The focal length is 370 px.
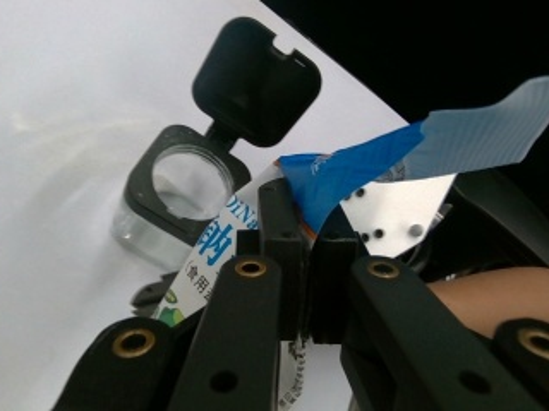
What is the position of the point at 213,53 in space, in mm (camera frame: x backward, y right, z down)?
(-233, -39, -96)

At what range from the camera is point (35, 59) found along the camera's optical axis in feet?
1.025

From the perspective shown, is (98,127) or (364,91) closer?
(98,127)

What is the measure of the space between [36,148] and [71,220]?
0.218ft

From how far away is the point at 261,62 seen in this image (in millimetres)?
232

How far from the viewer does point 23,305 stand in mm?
235

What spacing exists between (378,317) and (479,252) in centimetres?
48.5

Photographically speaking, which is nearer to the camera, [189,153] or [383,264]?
[383,264]

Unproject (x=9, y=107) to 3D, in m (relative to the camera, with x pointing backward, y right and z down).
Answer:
(-0.284, -0.213, -0.079)

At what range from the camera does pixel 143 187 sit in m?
0.225

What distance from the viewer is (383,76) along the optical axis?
0.905 metres

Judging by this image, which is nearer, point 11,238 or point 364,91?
point 11,238

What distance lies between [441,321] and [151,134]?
322mm

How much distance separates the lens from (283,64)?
0.760 feet

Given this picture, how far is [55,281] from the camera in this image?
25.0 cm

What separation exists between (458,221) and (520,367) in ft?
1.477

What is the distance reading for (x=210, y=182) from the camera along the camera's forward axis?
1.145ft

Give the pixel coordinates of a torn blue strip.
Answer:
(493,112)
